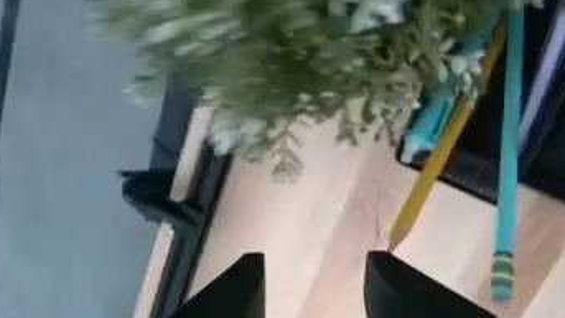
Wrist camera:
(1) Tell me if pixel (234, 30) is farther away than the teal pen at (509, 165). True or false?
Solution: false
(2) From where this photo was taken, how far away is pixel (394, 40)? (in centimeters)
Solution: 19 centimeters
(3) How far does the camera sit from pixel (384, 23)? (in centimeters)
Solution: 18 centimeters
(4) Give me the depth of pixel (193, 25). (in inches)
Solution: 7 inches
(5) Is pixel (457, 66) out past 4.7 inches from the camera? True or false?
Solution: true
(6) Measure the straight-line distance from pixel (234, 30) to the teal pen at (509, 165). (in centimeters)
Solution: 13 centimeters
